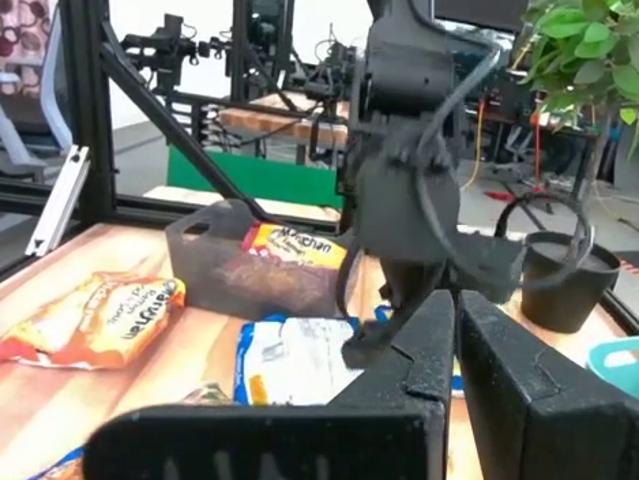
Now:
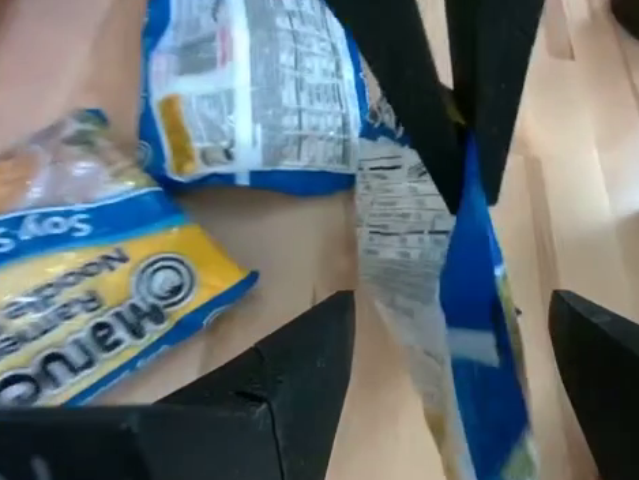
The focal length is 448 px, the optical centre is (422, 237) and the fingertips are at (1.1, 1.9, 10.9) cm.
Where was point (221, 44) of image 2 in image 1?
[286, 346]
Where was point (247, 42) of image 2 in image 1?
[301, 344]
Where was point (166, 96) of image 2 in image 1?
[253, 375]
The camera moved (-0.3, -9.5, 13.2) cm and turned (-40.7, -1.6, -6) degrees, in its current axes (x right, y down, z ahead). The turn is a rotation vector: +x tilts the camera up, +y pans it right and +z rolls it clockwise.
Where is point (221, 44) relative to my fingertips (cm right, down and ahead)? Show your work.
Same point in image 1: (286, 346)
Lens distortion: small
Without the rotation = (286, 346) rotated by (40.7, 1.6, 6) degrees = (294, -7)
Shift in x = 294 - 221 = 73 px
Pixels from centre = 294 - 422 = -128 px
Depth = (focal length × move right - pixels from centre × move ahead) / shift = (448 × (-0.3) - (-128) × 13.2) / 73 = (-134.4 - (-1689.6)) / 73 = 1555.2 / 73 = 21.3 cm
Right of the camera = (x - centre x) × depth / focal length = (221 - 422) × 21.3 / 448 = -9.6 cm
Down from the camera = (y - centre y) × depth / focal length = (44 - 237) × 21.3 / 448 = -9.2 cm
Offset = (right, down, depth) - fingertips = (-9.6, -9.2, 21.3) - (1.1, 1.9, 10.9) = (-10.7, -11.1, 10.4) cm
Between the fingers? no
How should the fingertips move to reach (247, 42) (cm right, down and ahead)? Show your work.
Same point in image 1: (301, 344)
Lens distortion: small
Without the rotation = (301, 344) rotated by (40.7, 1.6, 6) degrees = (310, -8)
Shift in x = 310 - 247 = 63 px
Pixels from centre = 310 - 422 = -112 px
Depth = (focal length × move right - pixels from centre × move ahead) / shift = (448 × (-0.3) - (-112) × 13.2) / 63 = (-134.4 - (-1478.4)) / 63 = 1344 / 63 = 21.3 cm
Right of the camera = (x - centre x) × depth / focal length = (247 - 422) × 21.3 / 448 = -8.3 cm
Down from the camera = (y - centre y) × depth / focal length = (42 - 237) × 21.3 / 448 = -9.3 cm
Offset = (right, down, depth) - fingertips = (-8.3, -9.3, 21.3) - (1.1, 1.9, 10.9) = (-9.4, -11.2, 10.4) cm
Between the fingers? no
